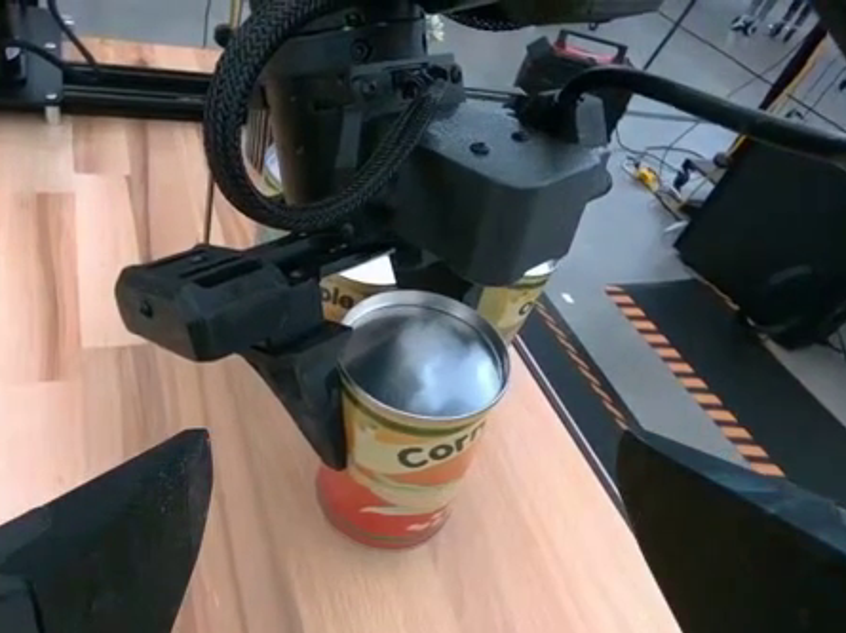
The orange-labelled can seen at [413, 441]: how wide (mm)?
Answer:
56 millimetres
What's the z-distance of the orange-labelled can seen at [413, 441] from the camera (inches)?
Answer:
9.2 inches
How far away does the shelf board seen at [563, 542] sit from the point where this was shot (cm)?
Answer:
33.2 centimetres
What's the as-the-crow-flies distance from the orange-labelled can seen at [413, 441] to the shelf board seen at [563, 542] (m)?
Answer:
0.149 metres
